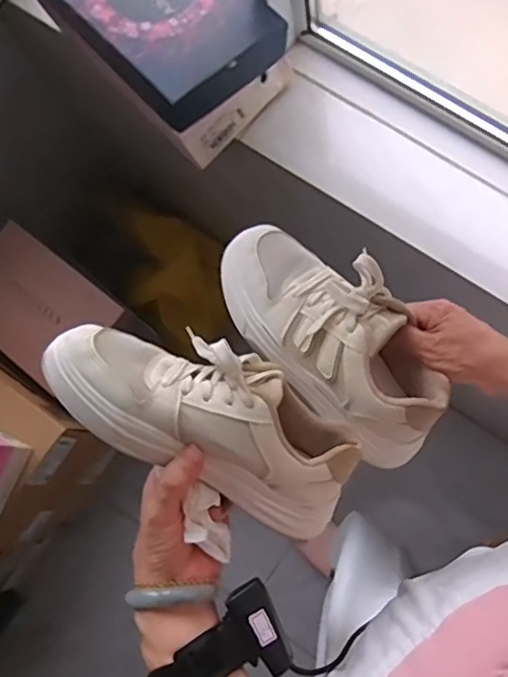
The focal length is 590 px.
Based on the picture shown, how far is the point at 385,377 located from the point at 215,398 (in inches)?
7.27

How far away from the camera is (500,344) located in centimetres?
46.3

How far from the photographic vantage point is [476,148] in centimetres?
74.6

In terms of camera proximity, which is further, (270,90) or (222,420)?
(270,90)

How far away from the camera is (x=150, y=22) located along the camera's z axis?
730 mm

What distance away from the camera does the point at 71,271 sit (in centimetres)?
105.7

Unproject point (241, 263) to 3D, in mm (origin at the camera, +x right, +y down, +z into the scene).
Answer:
(-9, -66, 539)

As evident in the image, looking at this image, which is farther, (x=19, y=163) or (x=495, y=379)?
(x=19, y=163)

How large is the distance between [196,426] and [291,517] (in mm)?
107

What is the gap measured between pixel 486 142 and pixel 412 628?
591 mm

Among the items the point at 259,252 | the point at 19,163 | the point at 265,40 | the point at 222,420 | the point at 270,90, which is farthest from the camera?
the point at 19,163

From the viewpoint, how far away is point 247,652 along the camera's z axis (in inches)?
17.15

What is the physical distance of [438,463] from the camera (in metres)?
1.259

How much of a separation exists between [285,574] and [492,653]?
0.920 m

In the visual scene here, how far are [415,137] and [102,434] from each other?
0.569 m

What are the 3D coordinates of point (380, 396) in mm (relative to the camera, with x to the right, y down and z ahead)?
(105, 49, 472)

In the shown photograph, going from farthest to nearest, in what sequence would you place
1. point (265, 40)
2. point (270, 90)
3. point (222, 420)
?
point (270, 90), point (265, 40), point (222, 420)

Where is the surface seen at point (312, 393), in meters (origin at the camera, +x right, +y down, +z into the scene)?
(0.053, 0.051, 0.517)

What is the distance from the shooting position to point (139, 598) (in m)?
0.439

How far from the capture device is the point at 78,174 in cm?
124.8

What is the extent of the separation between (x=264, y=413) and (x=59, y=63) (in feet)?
3.238

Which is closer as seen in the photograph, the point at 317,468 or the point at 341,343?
the point at 317,468

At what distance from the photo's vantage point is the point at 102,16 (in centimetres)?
73.2
